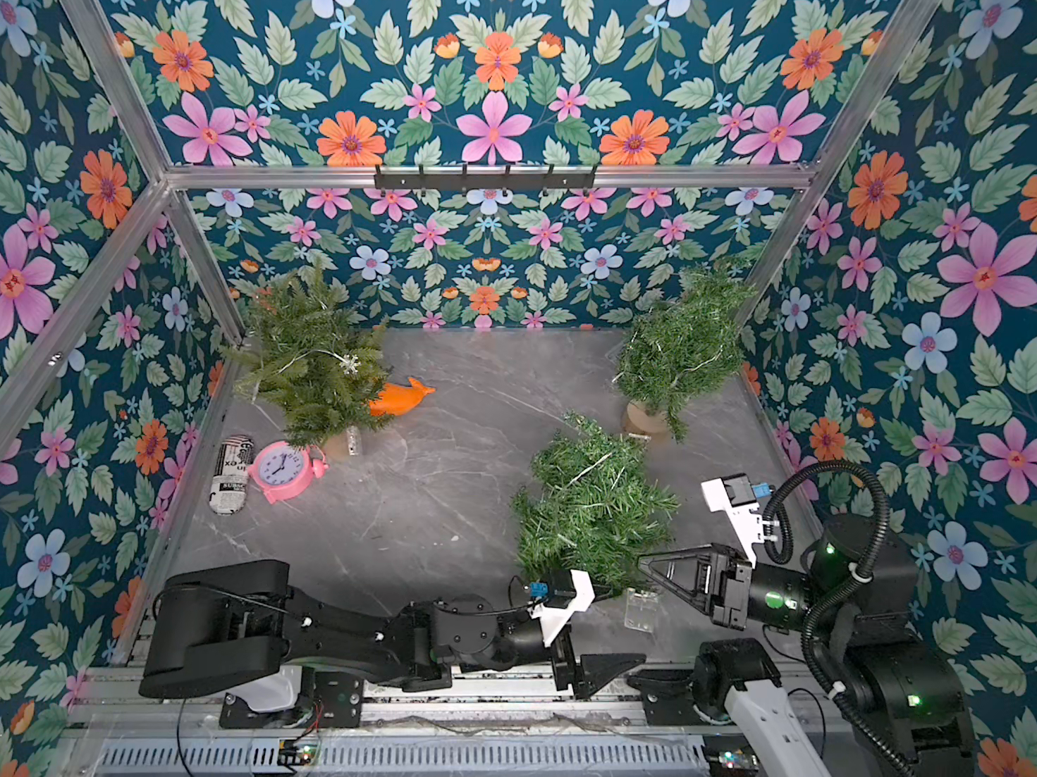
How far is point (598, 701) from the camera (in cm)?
76.5
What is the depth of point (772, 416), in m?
1.12
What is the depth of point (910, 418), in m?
0.79
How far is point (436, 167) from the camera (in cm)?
95.5
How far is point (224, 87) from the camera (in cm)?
83.9
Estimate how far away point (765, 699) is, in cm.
62.0
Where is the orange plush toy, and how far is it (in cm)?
(395, 399), 106.0 cm
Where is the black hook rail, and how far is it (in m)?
(382, 181), 0.934 m
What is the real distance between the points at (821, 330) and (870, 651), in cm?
70.7
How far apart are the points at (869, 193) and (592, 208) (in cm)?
44.9
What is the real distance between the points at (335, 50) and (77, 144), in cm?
40.5
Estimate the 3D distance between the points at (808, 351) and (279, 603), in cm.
103.2
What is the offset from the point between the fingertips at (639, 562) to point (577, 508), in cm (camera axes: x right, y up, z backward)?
-5.5, 4.4, -5.6
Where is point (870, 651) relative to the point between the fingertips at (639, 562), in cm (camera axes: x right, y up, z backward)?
15.2, -3.2, 12.3
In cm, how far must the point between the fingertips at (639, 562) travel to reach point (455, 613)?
20.7
